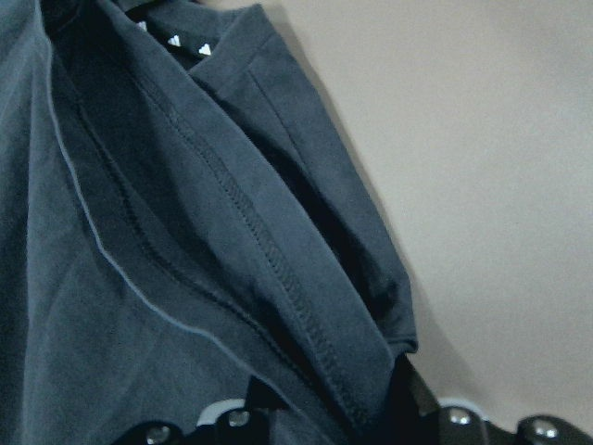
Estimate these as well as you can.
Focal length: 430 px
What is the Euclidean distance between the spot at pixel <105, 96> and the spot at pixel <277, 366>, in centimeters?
I get 14.9 cm.
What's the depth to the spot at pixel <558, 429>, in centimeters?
The depth is 9.9 cm.
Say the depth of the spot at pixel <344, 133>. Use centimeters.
About 19.0 cm.
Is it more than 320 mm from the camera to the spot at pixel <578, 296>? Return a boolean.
false
